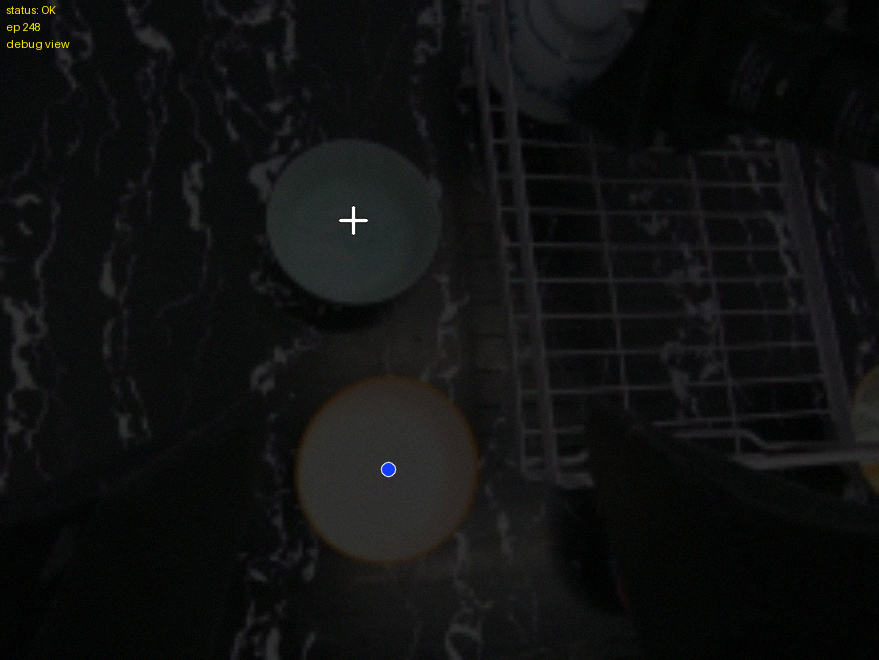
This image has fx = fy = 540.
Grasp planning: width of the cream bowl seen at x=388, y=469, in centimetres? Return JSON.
{"estimate_cm": 11.2}
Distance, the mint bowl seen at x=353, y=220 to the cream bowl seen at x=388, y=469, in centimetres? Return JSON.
{"estimate_cm": 17.6}
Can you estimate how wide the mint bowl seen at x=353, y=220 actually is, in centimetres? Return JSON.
{"estimate_cm": 11.2}
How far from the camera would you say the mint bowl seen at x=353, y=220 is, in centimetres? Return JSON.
{"estimate_cm": 38.7}
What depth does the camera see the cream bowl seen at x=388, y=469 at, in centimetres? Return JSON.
{"estimate_cm": 35.9}
